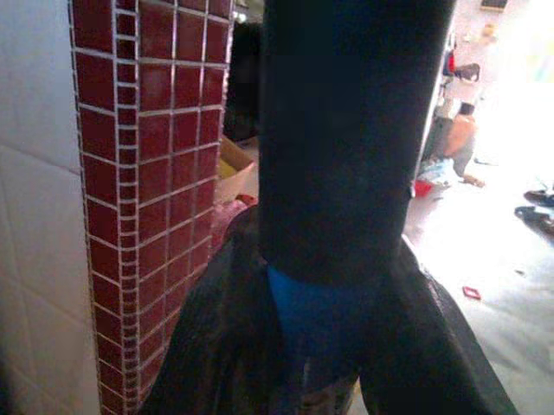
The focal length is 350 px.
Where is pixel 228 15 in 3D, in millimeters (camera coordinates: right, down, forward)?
(-54, -213, 398)

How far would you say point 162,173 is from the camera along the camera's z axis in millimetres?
377

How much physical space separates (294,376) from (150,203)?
1.112ft

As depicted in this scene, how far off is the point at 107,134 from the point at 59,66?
0.262 feet

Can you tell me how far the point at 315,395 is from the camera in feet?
0.236

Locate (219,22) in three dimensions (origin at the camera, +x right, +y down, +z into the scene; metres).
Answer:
(-0.062, -0.198, 0.386)

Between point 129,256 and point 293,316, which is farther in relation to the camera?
point 129,256

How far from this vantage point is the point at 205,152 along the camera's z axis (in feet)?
1.461

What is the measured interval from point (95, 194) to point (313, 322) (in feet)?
1.146

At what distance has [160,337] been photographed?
18.92 inches

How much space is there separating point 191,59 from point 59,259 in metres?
0.303

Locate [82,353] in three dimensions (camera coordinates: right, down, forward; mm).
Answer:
(-277, 214, 505)

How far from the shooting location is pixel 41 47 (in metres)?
0.328

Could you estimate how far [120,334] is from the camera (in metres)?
0.415

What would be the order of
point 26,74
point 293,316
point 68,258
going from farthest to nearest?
point 68,258 → point 26,74 → point 293,316

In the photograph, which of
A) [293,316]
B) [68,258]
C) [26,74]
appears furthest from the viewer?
[68,258]

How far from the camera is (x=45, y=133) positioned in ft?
1.222

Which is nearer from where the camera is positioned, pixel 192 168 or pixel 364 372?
pixel 364 372

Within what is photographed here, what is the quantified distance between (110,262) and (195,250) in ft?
0.429

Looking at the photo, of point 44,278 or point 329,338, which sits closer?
point 329,338

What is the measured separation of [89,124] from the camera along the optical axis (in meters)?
0.327

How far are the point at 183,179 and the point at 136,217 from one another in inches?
3.14

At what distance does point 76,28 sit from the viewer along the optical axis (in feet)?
0.957
